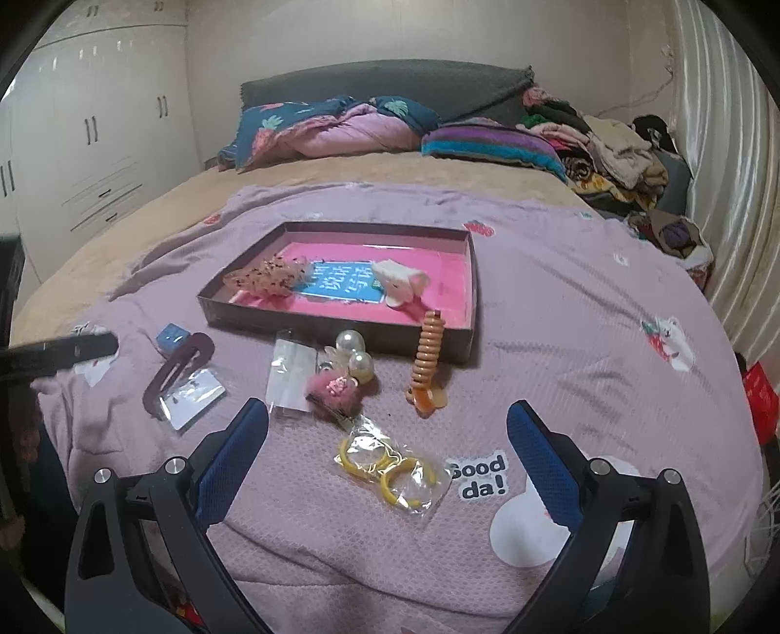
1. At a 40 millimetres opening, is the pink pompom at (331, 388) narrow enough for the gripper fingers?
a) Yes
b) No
a
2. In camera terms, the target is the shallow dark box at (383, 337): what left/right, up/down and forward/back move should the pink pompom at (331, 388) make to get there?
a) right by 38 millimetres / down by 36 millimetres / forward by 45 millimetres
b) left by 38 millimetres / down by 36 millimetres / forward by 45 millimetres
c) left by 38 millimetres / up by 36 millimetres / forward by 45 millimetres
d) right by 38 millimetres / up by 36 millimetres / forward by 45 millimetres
d
